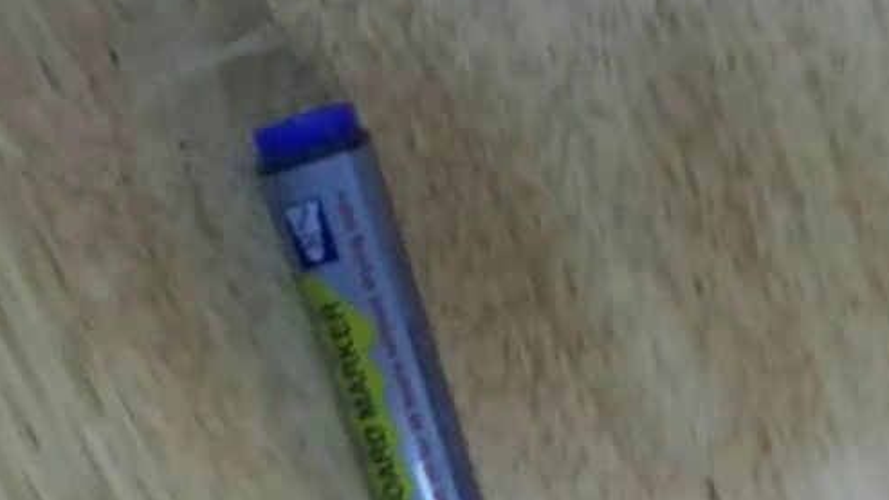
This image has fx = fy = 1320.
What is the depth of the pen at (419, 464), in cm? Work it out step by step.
True size ≈ 1.7 cm
Edges: (367, 482), (466, 448)
Apparent size = √((466 − 367)² + (482 − 448)²) = 105 px
Distance from the camera = focal length × true size / apparent size = 1320 × 1.7 / 105 = 21.4 cm
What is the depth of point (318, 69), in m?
0.217
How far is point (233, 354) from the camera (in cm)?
23.1
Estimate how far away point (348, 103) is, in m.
0.218
